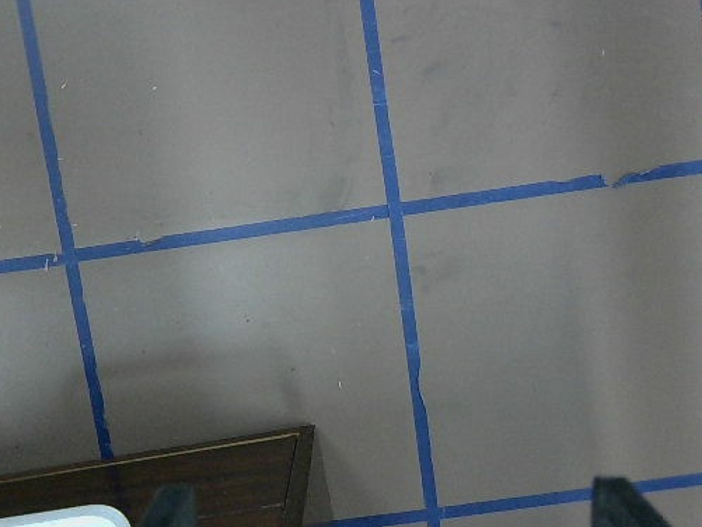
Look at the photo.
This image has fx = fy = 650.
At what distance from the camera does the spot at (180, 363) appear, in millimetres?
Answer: Approximately 493 millimetres.
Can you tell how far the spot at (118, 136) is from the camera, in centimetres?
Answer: Estimated at 47.0 centimetres.
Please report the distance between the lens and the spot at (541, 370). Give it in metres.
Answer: I'd say 0.496 metres.
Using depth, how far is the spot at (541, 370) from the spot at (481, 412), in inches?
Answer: I'd say 2.2 inches.
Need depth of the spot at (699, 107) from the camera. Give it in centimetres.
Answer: The spot at (699, 107) sits about 47.0 centimetres away.
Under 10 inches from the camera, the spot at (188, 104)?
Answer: No
